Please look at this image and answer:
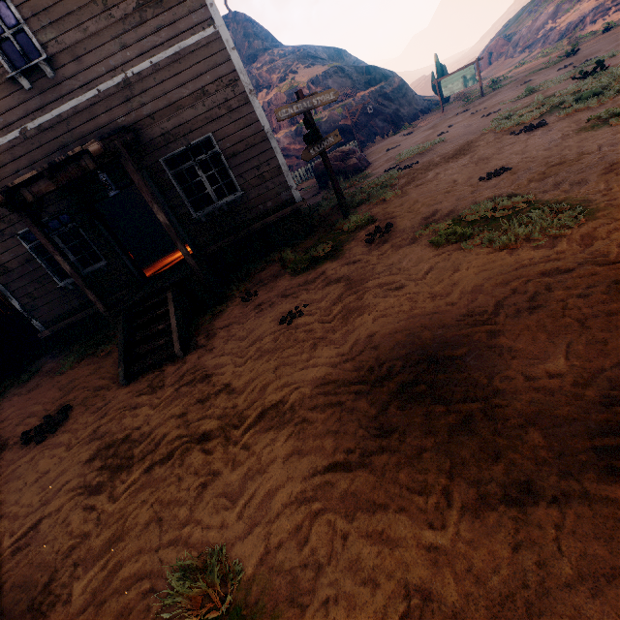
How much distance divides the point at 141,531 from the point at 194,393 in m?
1.80

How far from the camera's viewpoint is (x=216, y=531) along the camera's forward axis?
95.1 inches

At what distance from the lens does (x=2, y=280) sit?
7.97m

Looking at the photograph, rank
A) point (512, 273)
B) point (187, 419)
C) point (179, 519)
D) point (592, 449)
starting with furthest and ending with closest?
1. point (187, 419)
2. point (512, 273)
3. point (179, 519)
4. point (592, 449)

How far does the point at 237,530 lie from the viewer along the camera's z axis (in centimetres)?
235

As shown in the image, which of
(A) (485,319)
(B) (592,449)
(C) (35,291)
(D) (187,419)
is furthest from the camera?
(C) (35,291)

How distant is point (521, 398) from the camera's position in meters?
2.28

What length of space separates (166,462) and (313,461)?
6.00ft

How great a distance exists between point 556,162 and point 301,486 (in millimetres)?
7216

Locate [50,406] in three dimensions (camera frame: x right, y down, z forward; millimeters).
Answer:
(-5065, 1884, 6059)

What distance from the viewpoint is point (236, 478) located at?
277 centimetres

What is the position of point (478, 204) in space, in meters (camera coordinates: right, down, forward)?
(3.07, -1.92, 5.66)

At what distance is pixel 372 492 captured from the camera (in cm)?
215

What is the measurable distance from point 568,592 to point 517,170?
24.1 feet

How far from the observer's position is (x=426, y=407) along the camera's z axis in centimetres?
255

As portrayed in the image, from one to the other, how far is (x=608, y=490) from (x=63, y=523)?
465cm

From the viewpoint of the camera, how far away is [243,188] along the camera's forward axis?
803 cm

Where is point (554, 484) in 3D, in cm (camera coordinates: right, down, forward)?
(140, 100, 178)

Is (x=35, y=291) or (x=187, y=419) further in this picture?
(x=35, y=291)

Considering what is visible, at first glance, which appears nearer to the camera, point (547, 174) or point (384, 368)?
point (384, 368)

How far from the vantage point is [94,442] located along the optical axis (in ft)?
14.5

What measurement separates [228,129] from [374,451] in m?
7.84
